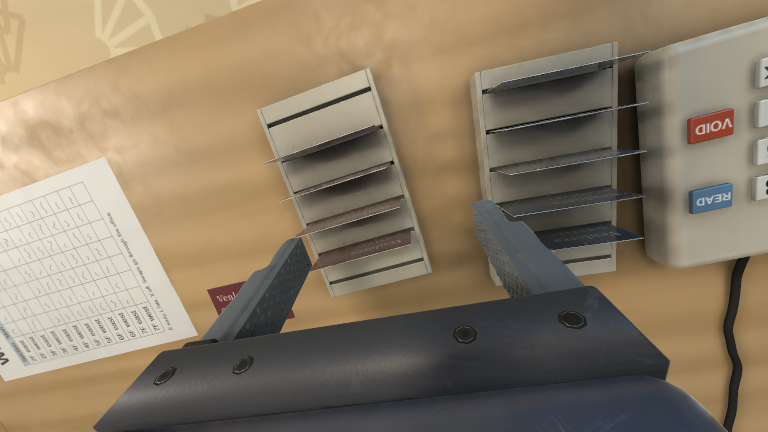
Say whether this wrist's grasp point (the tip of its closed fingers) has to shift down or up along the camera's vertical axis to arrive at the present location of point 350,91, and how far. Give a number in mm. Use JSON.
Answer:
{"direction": "up", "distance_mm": 110}

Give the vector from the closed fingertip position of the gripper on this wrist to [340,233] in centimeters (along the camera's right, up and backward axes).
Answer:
(-4.1, -0.5, -9.5)

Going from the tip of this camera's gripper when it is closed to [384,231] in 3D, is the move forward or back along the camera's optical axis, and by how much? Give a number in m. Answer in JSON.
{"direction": "forward", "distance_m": 0.092}

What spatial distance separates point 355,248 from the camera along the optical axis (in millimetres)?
242

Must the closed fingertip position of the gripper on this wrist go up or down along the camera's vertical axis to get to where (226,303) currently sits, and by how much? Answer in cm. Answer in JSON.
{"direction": "down", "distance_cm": 8.5}

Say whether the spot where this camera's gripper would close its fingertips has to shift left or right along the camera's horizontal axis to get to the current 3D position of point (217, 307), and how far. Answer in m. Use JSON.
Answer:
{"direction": "left", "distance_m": 0.186}

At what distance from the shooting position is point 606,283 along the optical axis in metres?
0.265

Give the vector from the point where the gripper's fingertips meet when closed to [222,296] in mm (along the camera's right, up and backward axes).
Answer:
(-178, -77, -148)

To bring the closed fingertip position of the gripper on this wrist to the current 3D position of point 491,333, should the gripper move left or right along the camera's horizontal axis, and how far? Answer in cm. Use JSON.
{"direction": "right", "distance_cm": 2.0}

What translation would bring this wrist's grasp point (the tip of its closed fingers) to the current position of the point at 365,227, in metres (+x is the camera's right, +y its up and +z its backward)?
(-0.018, 0.001, -0.092)

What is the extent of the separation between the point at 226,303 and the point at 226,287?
20 mm

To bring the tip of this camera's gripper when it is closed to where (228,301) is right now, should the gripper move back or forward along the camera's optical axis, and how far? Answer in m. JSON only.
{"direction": "forward", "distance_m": 0.149}

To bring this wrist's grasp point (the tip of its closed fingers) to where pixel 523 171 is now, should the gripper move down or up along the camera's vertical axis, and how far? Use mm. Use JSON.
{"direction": "up", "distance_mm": 41}

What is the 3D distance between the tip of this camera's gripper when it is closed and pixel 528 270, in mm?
81

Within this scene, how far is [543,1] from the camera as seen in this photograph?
0.213m

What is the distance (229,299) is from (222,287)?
15 mm

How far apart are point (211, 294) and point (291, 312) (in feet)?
0.296

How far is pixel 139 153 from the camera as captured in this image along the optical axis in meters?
0.271

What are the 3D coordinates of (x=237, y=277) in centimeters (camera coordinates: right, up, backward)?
(-15.6, -6.6, -29.7)

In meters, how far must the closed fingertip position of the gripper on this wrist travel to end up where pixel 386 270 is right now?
0.109
